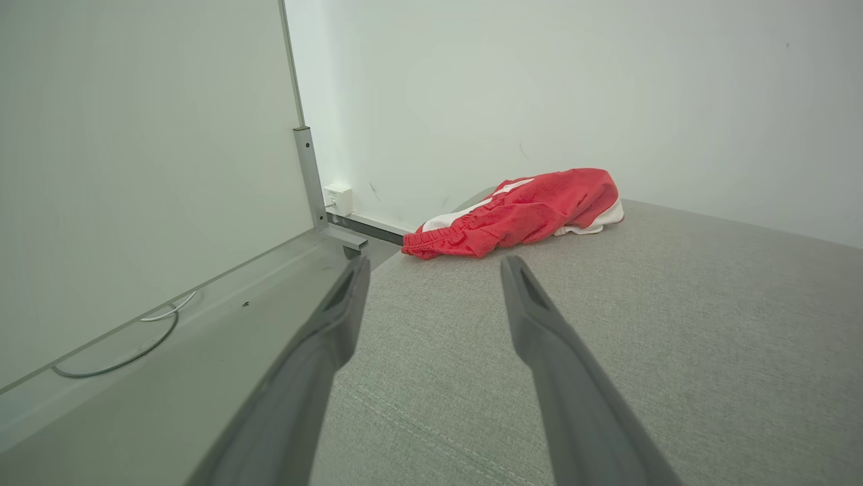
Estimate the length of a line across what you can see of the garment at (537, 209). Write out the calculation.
Real span ~ 25.6 cm
Endpoints: (404, 238), (617, 192)
Span in the image = sqrt((617 - 404)**2 + (238 - 192)**2) = 218 px
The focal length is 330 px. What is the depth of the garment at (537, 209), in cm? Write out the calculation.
Depth = focal length * real span / span in the image = 330 * 25.6 / 218 = 38.8 cm
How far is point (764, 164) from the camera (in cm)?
53.6
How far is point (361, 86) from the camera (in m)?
0.889
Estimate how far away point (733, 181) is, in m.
0.568
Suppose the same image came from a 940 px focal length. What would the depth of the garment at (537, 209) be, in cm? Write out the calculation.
Depth = focal length * real span / span in the image = 940 * 25.6 / 218 = 110.4 cm
